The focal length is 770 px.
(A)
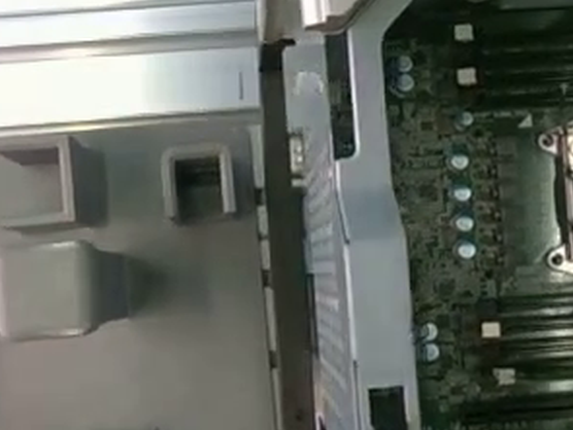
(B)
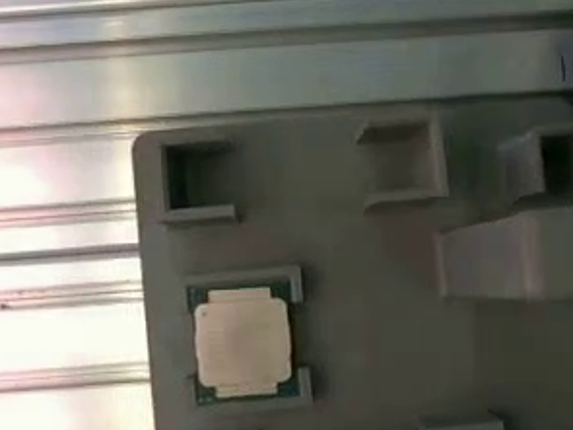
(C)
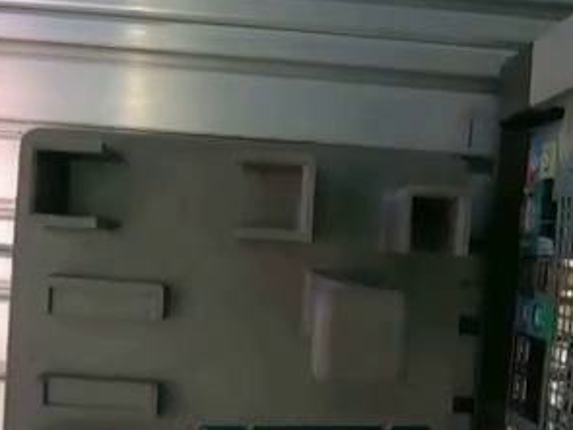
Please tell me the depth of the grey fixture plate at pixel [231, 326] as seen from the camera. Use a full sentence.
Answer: The grey fixture plate at pixel [231, 326] has a depth from the camera of 37.0 cm.
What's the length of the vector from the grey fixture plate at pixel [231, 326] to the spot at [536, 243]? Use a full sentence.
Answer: The Euclidean distance from the grey fixture plate at pixel [231, 326] to the spot at [536, 243] measures 14.6 cm.
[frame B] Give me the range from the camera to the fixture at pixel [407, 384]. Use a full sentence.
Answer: From the look of it, the fixture at pixel [407, 384] is 36.7 cm from the camera.
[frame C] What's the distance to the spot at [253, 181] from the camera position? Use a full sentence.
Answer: The spot at [253, 181] has a depth from the camera of 37.1 cm.
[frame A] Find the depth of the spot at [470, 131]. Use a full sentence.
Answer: Measured from the camera, the spot at [470, 131] is 36.7 cm away.
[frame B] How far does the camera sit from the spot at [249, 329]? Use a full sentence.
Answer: The spot at [249, 329] has a depth from the camera of 35.1 cm.
